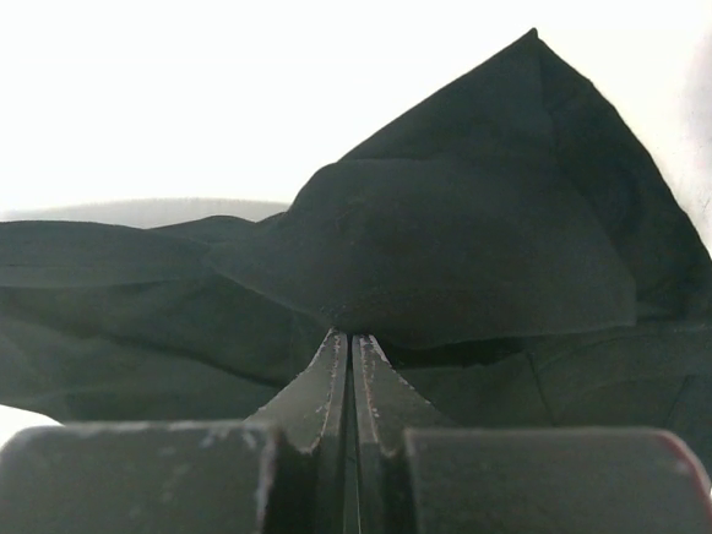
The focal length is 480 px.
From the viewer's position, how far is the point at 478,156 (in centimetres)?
25.0

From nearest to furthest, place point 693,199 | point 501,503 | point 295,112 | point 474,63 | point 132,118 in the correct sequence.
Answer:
point 501,503 → point 693,199 → point 474,63 → point 295,112 → point 132,118

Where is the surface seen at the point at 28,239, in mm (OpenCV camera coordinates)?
(-280, -24, 406)

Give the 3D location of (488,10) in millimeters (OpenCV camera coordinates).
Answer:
(76, -147, 277)

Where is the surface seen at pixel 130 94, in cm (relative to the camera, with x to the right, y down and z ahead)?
(-19.2, -14.6, 40.8)

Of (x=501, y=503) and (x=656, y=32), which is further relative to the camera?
(x=656, y=32)

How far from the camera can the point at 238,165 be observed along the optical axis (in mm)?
364

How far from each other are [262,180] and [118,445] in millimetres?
335

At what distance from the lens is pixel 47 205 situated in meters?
0.469

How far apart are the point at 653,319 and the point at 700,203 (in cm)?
6.2

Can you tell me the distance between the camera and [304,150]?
0.338m

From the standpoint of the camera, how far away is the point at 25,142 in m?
0.476

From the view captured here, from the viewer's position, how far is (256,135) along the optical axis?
35.5 cm

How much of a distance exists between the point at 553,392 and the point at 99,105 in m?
0.432

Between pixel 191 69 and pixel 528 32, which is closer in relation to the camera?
pixel 528 32

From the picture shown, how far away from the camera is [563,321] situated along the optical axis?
8.98 inches

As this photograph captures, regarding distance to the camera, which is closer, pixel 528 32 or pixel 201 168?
pixel 528 32

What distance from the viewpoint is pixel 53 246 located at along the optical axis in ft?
1.310

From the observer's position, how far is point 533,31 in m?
0.258

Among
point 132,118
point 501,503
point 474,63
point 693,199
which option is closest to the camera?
point 501,503

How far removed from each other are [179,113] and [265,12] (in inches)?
4.15

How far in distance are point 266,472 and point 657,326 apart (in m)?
0.267

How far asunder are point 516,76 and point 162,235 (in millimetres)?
273
